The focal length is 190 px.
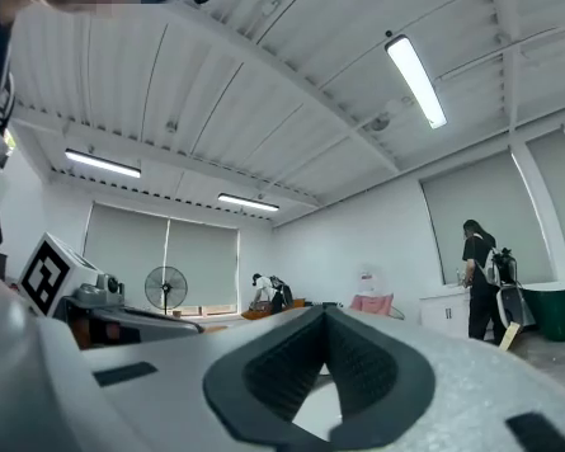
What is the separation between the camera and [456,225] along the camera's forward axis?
2124mm

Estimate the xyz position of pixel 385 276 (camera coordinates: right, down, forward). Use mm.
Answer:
(1721, 891, 2911)

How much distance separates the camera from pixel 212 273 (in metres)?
4.811

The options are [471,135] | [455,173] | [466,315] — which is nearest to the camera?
[466,315]

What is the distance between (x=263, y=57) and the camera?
1.245 meters

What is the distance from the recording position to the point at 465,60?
0.911 metres

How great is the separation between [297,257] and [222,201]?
224.6 centimetres

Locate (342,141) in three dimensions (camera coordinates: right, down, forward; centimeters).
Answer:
(79.4, -117.5, 239.8)

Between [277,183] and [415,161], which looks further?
[277,183]

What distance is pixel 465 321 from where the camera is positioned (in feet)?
4.758

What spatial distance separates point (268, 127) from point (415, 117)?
6.134 ft

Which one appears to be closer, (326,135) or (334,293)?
(326,135)

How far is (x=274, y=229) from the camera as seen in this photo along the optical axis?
5.815 meters

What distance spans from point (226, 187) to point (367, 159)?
269.7 cm

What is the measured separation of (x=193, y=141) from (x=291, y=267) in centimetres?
362.0

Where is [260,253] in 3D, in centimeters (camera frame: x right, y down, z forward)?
(-61.4, 76.6, 545.6)

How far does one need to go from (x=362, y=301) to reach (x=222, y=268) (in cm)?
364.8

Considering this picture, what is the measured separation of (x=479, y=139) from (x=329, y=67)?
2.360m

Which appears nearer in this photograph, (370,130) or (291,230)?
(370,130)

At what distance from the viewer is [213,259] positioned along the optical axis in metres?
4.902

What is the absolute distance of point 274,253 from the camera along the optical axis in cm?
562.0

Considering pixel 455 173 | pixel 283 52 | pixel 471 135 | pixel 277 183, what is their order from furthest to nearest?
pixel 277 183, pixel 455 173, pixel 471 135, pixel 283 52

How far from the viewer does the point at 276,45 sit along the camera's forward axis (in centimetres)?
122.7
